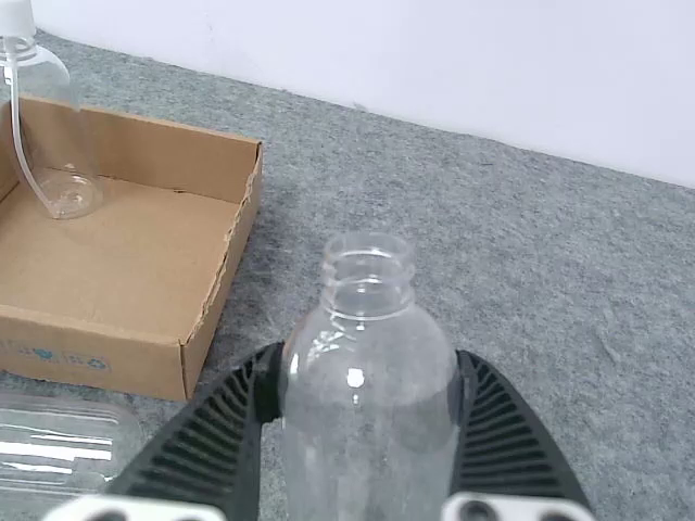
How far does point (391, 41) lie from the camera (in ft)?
1.223

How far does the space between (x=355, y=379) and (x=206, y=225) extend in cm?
21.5

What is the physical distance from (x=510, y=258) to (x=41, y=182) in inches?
11.21

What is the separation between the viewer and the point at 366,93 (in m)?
0.403

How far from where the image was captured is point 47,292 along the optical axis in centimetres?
25.3

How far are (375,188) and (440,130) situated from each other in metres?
0.098

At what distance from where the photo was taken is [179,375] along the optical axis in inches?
8.39

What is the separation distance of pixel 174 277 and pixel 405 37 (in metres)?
0.245

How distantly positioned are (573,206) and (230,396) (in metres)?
0.330

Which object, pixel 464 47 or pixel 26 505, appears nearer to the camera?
pixel 26 505

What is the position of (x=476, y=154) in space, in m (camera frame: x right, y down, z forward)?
(0.094, -0.085, 0.388)

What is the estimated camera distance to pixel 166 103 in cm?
36.7

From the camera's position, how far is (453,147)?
1.277 ft

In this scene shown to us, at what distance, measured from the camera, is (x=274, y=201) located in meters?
0.320

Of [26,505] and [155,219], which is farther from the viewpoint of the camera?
[155,219]

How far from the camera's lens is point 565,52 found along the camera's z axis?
0.358m

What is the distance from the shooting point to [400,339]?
0.365 feet

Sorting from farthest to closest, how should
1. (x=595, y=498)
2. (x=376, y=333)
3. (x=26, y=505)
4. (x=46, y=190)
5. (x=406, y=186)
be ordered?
(x=406, y=186)
(x=46, y=190)
(x=595, y=498)
(x=26, y=505)
(x=376, y=333)

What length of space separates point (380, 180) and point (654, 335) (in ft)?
0.660

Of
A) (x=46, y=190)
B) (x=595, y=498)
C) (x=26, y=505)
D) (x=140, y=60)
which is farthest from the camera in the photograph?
(x=140, y=60)

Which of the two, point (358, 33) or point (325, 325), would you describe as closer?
point (325, 325)

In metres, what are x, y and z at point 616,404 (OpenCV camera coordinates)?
(0.141, 0.078, 0.268)

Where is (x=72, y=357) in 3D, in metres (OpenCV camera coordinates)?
(-0.122, 0.041, 0.210)
